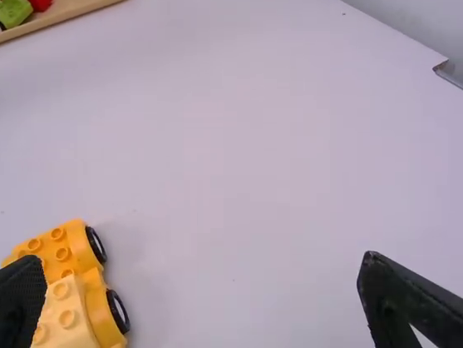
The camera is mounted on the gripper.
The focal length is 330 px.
Question: how far forward along the gripper's axis is the car @ (101,315) relative to the finger tips
Answer: 5.1cm.

Question: left or right to line up w/ the car @ (101,315)?
Answer: Left.

Question: Using the camera on my hand, how far up or down is the car @ (101,315) from where I point?
Answer: Down: 8.5cm.

